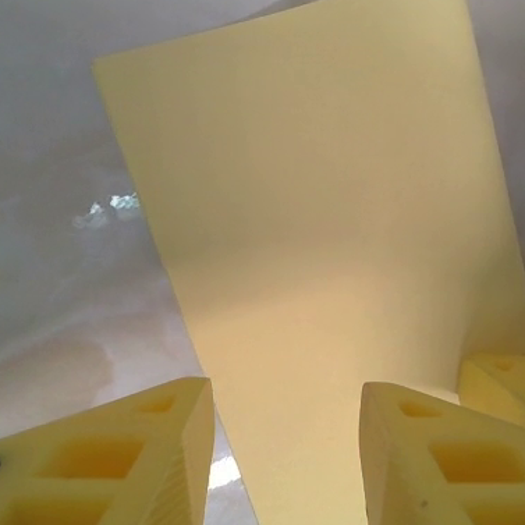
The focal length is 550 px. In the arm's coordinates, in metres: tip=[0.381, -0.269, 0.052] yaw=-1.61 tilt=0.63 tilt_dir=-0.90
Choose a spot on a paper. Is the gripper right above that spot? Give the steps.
Paper: at (322, 230)
Going straight down, the gripper lands at: (211, 347)
Error right in the image ≈ 0.027 m
Error up in the image ≈ 0.027 m
Image right, in the arm's axes = (cos(yaw), sin(yaw)) = (cos(-1.61), sin(-1.61)) = (-0.039, -0.999)
Image up, in the arm's axes = (-sin(yaw), cos(yaw)) = (0.999, -0.039)
Move = error right · image right + error up · image up = 0.027 · (-0.039, -0.999) + 0.027 · (0.999, -0.039) = (0.026, -0.028) m
New position = tip + move = (0.381, -0.269) + (0.026, -0.028) = (0.407, -0.297) m
Length of the move = √(0.026² + (-0.028)²) = 0.038 m
Lined up (within 0.02 m)? 0.038 ≥ 0.02, so no
